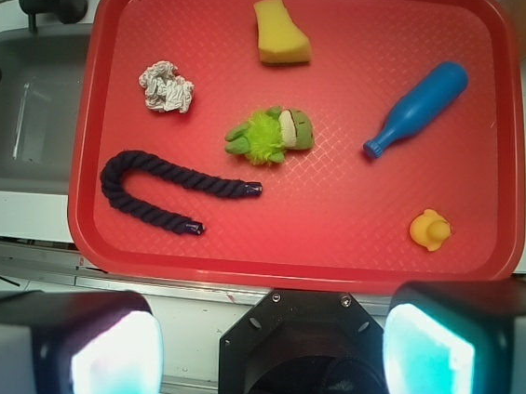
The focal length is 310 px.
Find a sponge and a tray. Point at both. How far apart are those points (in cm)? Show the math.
Sponge: pixel (281, 32), depth ≈ 26.9 cm
Tray: pixel (500, 93), depth ≈ 28.0 cm
Offset in the image plane ≈ 21.9 cm
Depth offset = 28.0 - 26.9 = 1.1 cm
Straight-line distance = sqrt(offset in the image plane^2 + depth offset^2) = sqrt(21.9^2 + 1.1^2) = 21.9 cm
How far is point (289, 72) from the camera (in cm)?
29.2
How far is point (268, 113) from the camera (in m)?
0.261
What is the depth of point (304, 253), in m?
0.278
